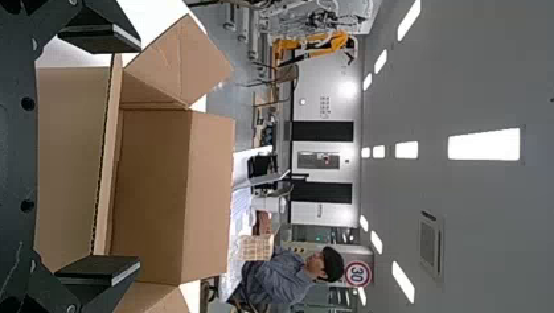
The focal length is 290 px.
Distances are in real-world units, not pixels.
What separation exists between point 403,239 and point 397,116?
245.9 cm

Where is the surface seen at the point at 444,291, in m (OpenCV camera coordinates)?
(2.084, 1.677, 3.517)

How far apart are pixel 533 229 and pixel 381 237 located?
4837mm

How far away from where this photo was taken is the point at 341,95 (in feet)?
29.670

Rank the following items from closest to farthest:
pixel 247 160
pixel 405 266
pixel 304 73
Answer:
pixel 247 160, pixel 405 266, pixel 304 73

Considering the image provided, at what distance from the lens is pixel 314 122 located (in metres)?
9.234

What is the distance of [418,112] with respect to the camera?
186.60 inches

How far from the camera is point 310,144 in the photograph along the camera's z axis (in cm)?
928.8

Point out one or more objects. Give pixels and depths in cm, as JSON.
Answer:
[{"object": "cardboard box", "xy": [156, 189], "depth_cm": 35.7}]

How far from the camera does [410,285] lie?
4.724 meters

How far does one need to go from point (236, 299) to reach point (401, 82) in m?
5.313

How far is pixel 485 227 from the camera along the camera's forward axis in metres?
2.726

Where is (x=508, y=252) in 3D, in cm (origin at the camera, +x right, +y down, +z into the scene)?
(196.5, 82.1, 240.1)

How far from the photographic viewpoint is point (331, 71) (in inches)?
355.10

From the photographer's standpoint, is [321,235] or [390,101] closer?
[390,101]

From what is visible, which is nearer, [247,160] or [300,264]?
[247,160]

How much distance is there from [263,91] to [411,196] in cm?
320.8

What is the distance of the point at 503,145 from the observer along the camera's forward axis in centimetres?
244.9
